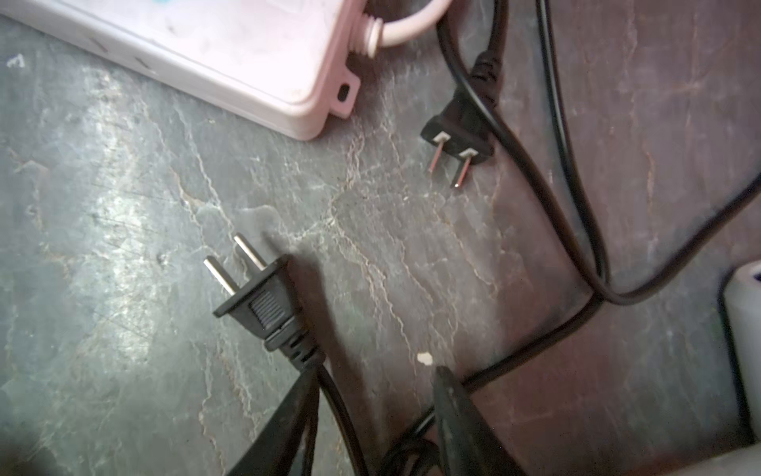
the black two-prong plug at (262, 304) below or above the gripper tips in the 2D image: Above.
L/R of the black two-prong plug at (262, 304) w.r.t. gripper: Left.
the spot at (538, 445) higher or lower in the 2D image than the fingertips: Lower.
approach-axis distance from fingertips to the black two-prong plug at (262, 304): 1.1 cm.
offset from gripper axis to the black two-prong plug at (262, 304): Left by 4.1 cm, up by 2.4 cm.
